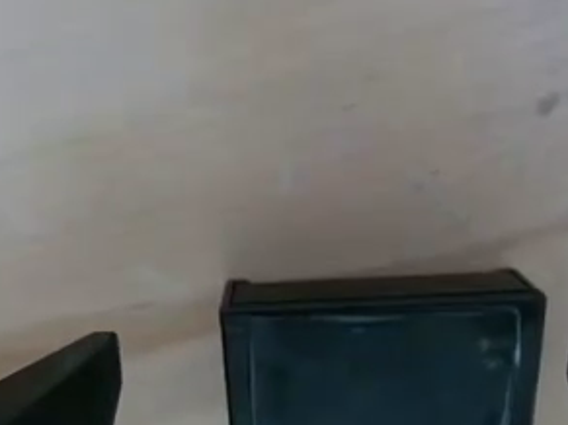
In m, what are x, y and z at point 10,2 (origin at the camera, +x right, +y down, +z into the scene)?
(-0.051, -0.039, 0.119)

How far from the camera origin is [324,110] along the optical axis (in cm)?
12.6

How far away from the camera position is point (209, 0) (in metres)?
0.120

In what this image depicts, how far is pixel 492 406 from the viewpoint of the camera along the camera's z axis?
126mm

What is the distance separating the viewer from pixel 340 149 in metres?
0.128

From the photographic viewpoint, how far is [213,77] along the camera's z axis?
123mm

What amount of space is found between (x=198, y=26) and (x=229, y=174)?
29mm

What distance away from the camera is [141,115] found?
0.125 meters

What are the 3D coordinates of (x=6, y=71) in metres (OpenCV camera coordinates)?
(-0.053, -0.027, 0.122)

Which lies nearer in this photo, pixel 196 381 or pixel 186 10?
pixel 186 10

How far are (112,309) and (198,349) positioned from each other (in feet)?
0.068

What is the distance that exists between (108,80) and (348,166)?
50mm

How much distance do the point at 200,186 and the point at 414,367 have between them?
56 millimetres

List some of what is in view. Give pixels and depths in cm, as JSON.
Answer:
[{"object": "black rectangular block", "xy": [381, 369], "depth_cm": 12.4}]

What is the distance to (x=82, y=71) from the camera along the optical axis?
12.3cm

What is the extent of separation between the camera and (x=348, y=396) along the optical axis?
0.126 m
